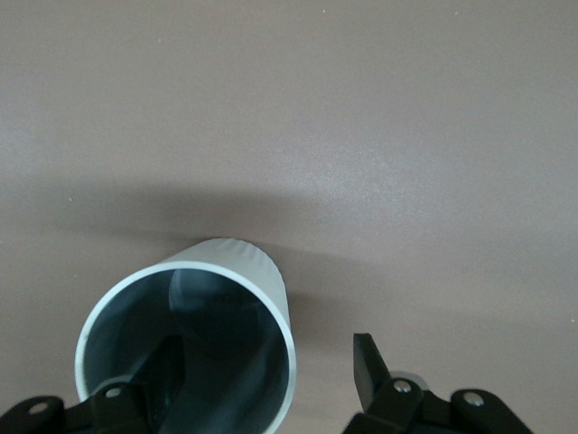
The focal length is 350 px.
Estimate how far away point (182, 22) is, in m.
0.212
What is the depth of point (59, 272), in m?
0.221
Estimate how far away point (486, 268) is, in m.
0.226
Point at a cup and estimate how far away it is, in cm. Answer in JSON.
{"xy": [218, 294], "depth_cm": 22.3}
